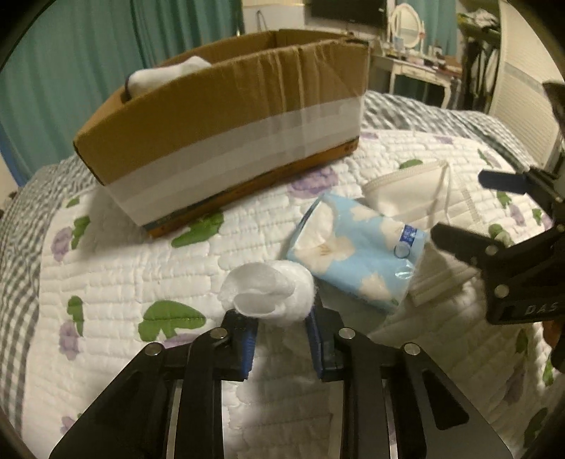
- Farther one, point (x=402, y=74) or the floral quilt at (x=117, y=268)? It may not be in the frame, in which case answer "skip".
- point (x=402, y=74)
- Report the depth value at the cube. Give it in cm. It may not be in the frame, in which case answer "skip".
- skip
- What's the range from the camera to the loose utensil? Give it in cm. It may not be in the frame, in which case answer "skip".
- skip
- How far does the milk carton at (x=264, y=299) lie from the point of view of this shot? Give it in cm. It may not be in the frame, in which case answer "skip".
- skip
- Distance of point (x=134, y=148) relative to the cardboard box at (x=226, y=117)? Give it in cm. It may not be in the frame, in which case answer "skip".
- approx. 5.7 centimeters
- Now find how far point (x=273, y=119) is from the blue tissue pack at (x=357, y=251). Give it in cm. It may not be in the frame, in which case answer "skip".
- approx. 9.5 centimeters
